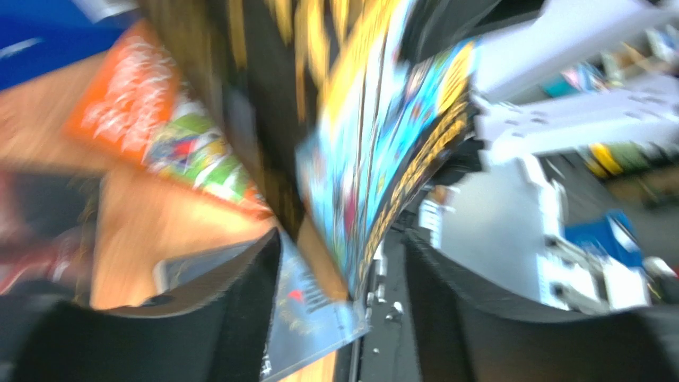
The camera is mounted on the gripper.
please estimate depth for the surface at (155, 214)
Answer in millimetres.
327 mm
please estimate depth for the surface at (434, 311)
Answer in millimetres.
101 mm
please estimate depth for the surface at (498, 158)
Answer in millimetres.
416 mm
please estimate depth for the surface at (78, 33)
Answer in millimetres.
320 mm
